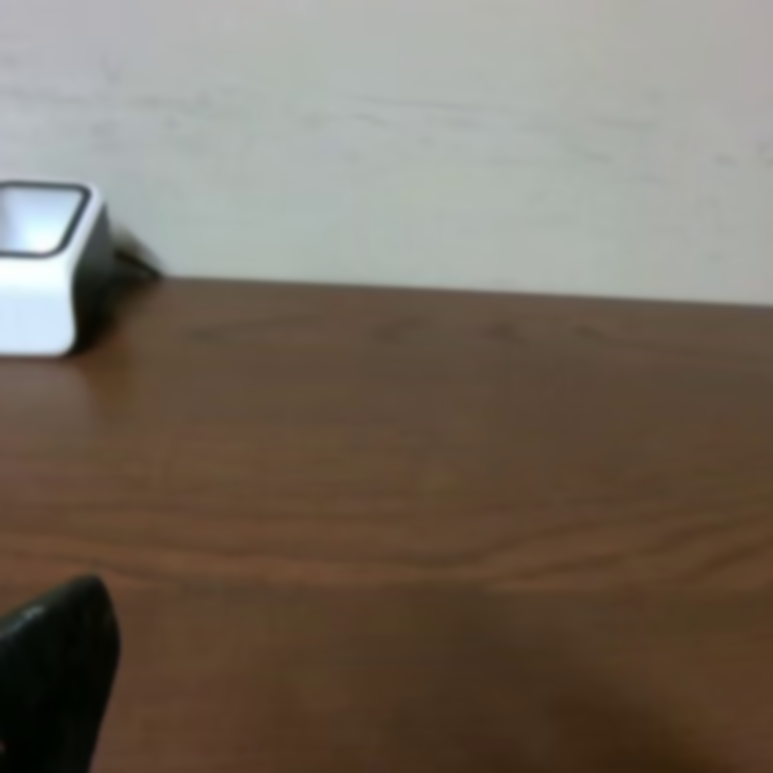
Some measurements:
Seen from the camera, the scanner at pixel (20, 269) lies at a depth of 43.3 cm.
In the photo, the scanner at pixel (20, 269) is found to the left of the gripper.
